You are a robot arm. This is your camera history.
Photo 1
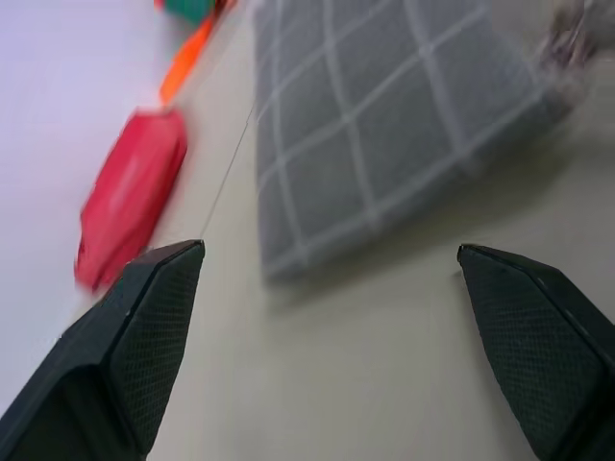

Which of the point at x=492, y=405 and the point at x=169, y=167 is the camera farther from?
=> The point at x=169, y=167 is further away.
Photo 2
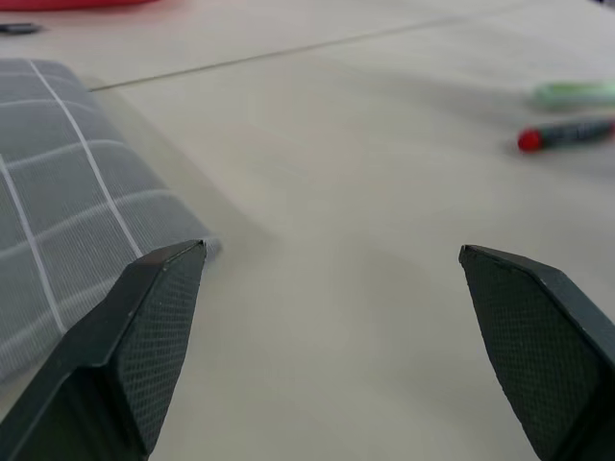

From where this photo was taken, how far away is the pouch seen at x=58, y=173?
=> About 16 cm.
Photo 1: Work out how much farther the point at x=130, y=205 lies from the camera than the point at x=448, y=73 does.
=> About 26 cm.
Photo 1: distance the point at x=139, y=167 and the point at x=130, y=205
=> Roughly 5 cm in a straight line.
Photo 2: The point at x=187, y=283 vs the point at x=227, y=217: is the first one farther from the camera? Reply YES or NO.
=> NO
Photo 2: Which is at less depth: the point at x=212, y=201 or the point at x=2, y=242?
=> That's the point at x=2, y=242.
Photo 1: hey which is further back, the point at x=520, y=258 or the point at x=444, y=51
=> The point at x=444, y=51 is farther.
